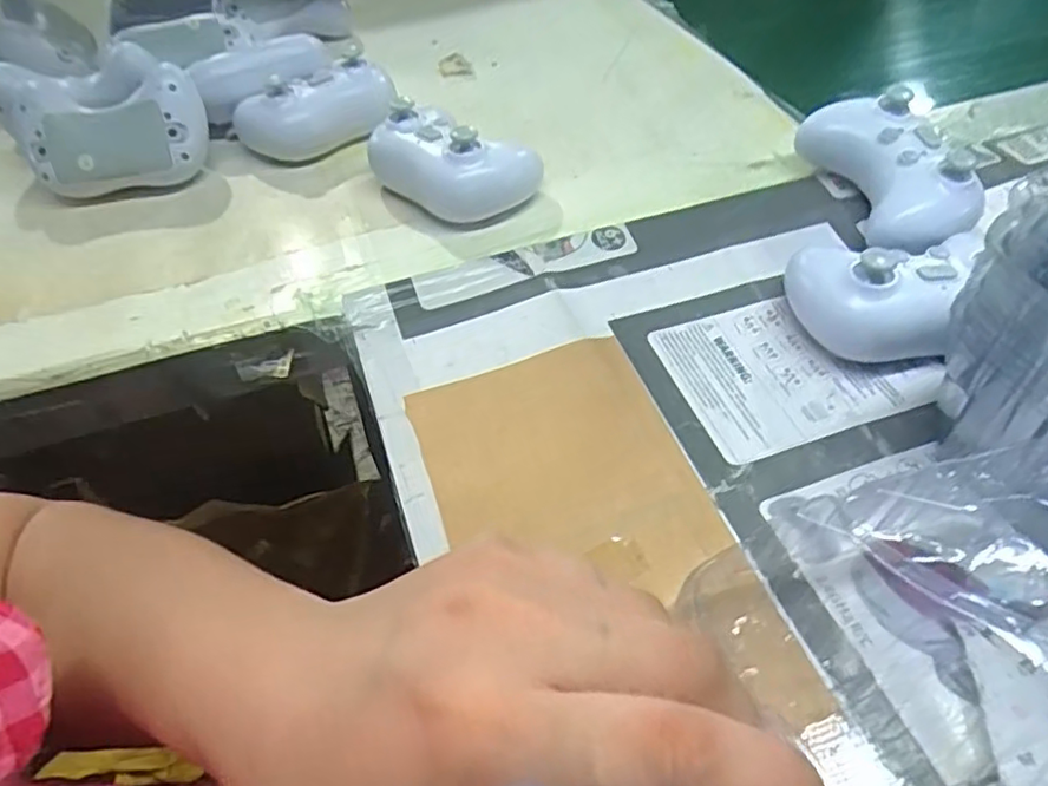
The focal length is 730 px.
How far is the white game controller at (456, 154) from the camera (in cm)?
46.0
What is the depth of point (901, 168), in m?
0.406
